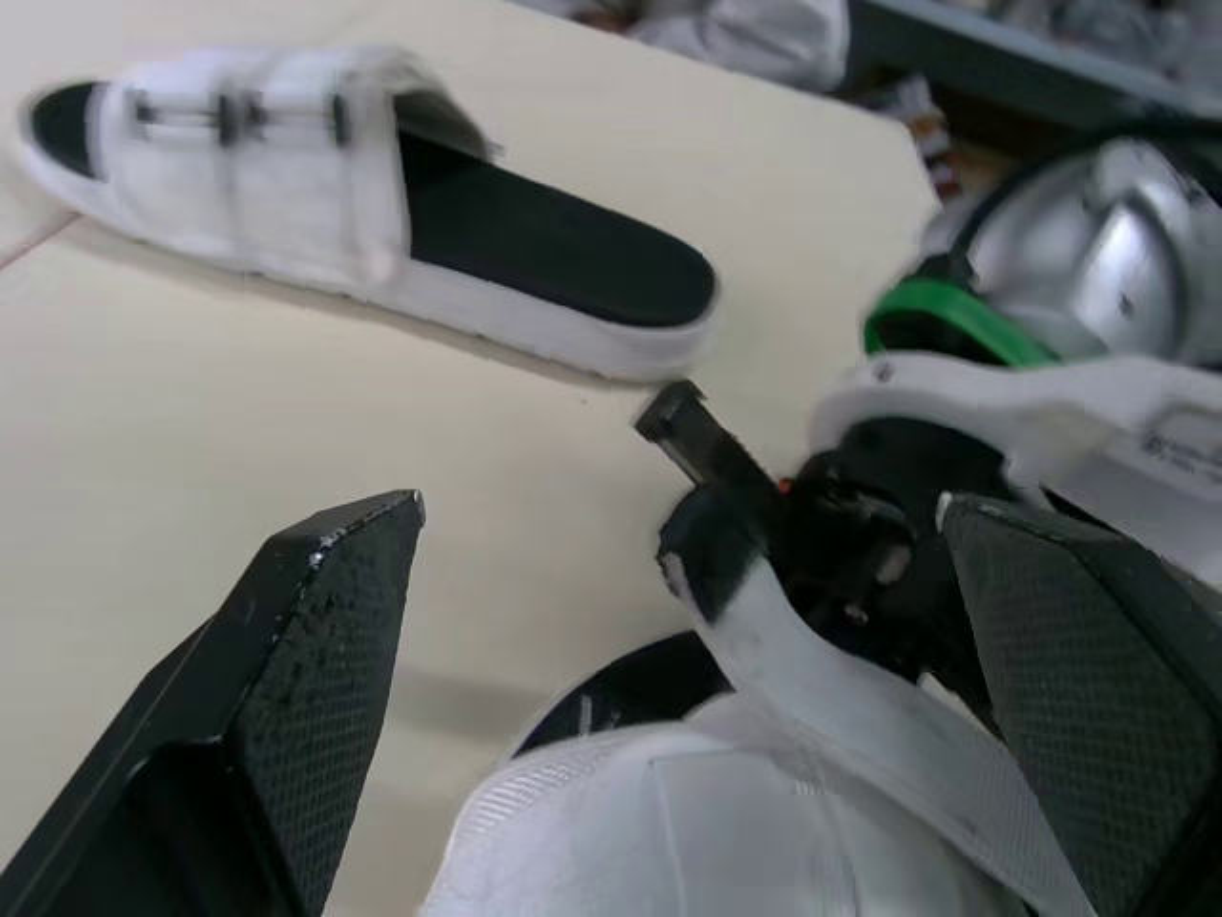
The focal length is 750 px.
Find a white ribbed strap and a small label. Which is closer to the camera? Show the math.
White ribbed strap: pixel (243, 157), depth ≈ 23.8 cm
Small label: pixel (1177, 449), depth ≈ 11.7 cm
Compare the depths: 11.7 < 23.8
Closer: small label
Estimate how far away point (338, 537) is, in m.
0.076
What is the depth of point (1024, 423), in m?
0.128
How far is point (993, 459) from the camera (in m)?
0.135
